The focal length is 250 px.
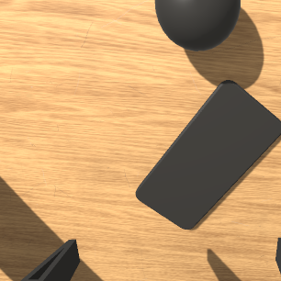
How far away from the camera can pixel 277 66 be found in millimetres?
184

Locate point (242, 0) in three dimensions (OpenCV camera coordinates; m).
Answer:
(0.078, -0.107, 0.178)

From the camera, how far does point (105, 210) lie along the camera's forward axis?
10.61 inches

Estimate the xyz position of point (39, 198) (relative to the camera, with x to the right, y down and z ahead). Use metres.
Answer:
(-0.097, 0.060, 0.283)

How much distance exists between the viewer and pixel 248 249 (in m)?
0.24

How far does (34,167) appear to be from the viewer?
27.2 centimetres

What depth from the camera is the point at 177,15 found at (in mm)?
147

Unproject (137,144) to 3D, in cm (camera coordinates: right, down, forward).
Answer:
(-0.1, 0.4, 23.8)

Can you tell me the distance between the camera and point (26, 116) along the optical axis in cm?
25.6

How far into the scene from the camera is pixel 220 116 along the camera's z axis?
0.660 ft

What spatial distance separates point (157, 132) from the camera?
0.23m

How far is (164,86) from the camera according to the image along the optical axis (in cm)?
21.5

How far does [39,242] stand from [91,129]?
0.494 feet
